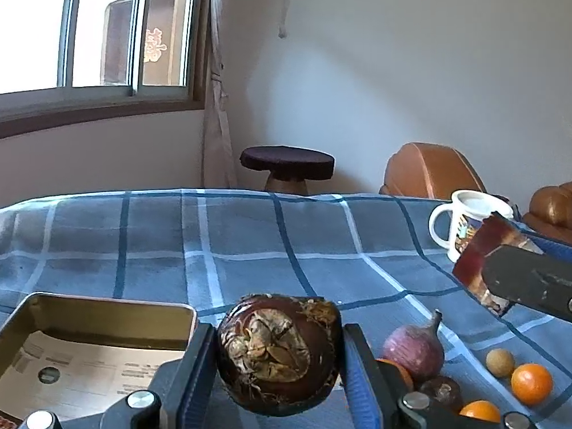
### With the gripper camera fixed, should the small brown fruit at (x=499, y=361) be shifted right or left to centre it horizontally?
left

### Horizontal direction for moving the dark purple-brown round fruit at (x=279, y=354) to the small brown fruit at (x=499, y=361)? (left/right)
right

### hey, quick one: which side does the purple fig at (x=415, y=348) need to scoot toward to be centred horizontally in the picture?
left

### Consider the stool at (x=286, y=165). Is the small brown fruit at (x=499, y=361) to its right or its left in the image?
right

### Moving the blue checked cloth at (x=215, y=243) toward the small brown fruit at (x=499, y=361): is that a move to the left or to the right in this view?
right

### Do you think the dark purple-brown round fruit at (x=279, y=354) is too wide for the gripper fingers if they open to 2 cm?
yes

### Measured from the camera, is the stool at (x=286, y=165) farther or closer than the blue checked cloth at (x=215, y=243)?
farther

